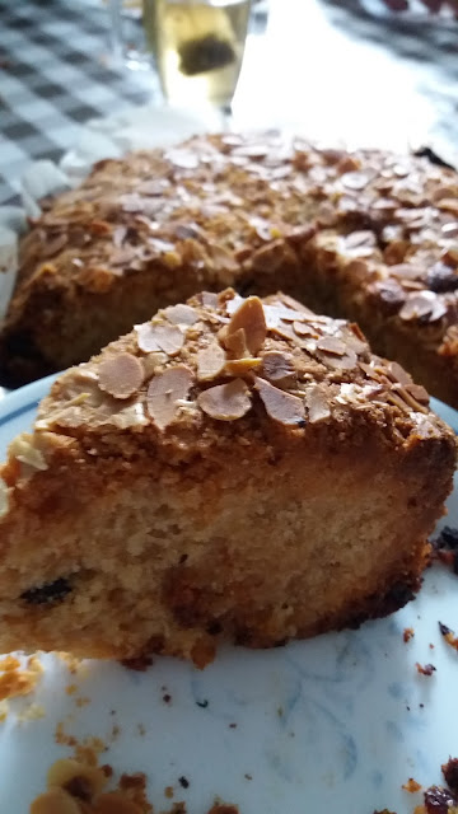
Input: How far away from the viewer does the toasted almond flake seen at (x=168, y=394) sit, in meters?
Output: About 0.286 m.
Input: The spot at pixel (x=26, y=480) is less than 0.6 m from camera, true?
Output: Yes.
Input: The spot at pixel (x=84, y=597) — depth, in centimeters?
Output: About 29.2 cm.
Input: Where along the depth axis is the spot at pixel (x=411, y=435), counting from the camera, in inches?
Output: About 11.7 in.
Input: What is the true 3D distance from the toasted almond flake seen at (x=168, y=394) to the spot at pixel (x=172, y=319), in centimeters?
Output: About 2.9 cm.
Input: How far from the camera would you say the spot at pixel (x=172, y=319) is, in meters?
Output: About 0.307 m.
